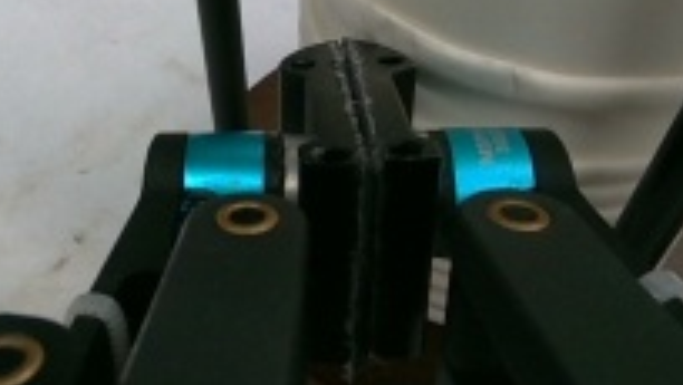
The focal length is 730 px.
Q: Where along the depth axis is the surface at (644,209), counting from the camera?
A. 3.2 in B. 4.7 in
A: A.
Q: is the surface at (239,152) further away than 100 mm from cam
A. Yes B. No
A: B.
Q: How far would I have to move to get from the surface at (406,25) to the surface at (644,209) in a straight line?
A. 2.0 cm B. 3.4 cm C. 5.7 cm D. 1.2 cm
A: B.
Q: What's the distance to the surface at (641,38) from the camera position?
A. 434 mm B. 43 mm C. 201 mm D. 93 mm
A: D.
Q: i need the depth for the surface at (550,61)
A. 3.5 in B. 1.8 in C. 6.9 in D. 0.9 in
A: A.
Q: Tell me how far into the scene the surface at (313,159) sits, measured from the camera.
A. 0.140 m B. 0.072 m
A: B.
